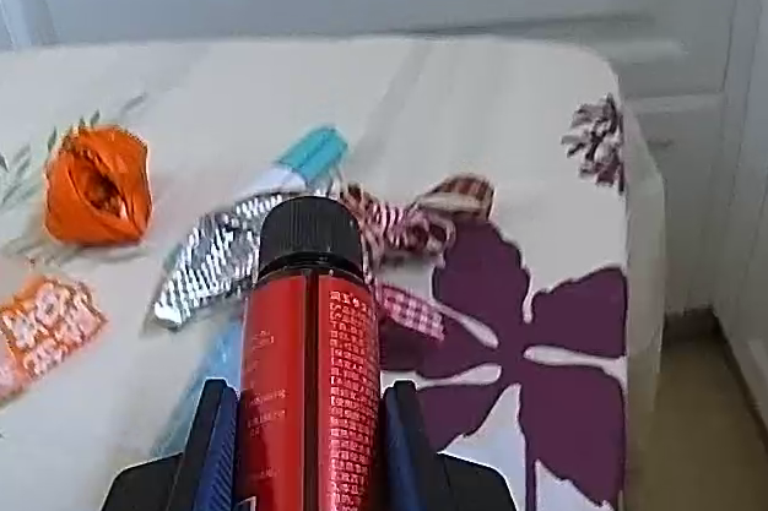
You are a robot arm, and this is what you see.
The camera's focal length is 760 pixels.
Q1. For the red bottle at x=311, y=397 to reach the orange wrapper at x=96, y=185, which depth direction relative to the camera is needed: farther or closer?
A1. Farther.

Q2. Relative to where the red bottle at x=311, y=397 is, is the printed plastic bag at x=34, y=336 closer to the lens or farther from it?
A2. Farther.

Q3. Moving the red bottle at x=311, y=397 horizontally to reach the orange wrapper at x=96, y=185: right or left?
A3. Left.

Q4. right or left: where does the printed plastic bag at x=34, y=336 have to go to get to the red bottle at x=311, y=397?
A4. Right.

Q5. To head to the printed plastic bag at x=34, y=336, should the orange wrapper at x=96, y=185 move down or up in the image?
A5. Down.

